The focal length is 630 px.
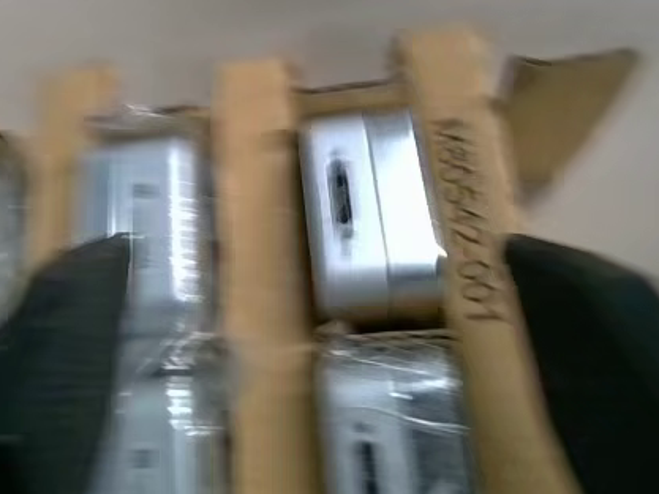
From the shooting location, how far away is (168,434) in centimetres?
10.7

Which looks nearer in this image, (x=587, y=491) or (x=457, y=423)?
(x=587, y=491)

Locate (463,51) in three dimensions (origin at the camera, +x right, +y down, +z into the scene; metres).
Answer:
(0.029, -0.042, 0.136)

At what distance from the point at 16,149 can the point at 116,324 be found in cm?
6.1

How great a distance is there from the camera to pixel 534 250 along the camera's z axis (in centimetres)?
9.7

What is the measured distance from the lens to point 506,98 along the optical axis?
13.3 centimetres

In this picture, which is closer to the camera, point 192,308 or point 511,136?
point 192,308

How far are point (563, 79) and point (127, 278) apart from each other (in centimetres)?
9.1

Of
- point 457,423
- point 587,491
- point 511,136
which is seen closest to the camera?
point 587,491

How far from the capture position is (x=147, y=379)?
0.361 ft

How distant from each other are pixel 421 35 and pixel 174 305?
8.0cm

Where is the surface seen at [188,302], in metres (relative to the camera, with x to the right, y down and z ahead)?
(-0.026, 0.010, 0.114)

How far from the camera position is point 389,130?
12.6 centimetres

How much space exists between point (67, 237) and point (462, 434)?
0.085m

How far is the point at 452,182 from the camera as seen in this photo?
0.429ft

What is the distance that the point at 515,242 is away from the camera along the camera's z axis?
103 millimetres

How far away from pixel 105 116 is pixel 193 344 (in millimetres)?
56

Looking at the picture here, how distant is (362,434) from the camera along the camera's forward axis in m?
0.109

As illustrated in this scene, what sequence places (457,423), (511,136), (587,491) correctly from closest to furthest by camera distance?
(587,491)
(457,423)
(511,136)

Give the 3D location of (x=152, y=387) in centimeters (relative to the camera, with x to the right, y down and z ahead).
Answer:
(-3.1, 2.5, 11.0)

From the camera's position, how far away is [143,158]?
12.2 cm

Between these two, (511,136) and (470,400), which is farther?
(511,136)

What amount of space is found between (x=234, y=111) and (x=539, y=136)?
0.224ft
